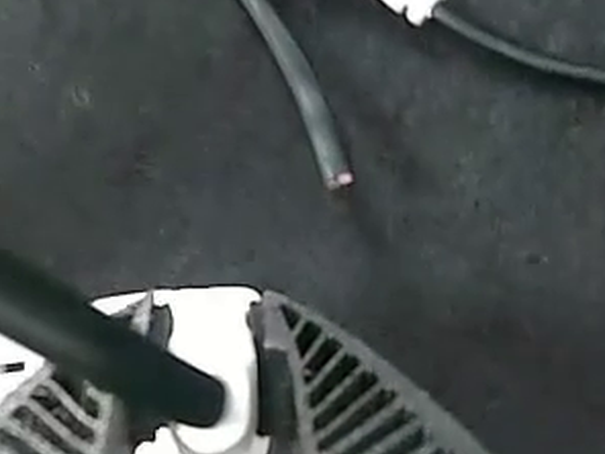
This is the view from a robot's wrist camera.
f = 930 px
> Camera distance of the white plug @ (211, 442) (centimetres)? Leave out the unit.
12.0
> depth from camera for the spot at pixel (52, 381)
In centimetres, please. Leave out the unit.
10.7
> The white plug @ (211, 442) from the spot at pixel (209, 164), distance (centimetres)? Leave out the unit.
6.3
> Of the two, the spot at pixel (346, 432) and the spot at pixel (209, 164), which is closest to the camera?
spot at pixel (346, 432)
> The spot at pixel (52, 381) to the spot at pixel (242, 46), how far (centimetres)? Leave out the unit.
8.4
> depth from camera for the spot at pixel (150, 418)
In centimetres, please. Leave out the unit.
11.0
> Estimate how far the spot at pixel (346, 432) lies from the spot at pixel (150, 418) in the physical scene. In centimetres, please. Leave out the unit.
2.3
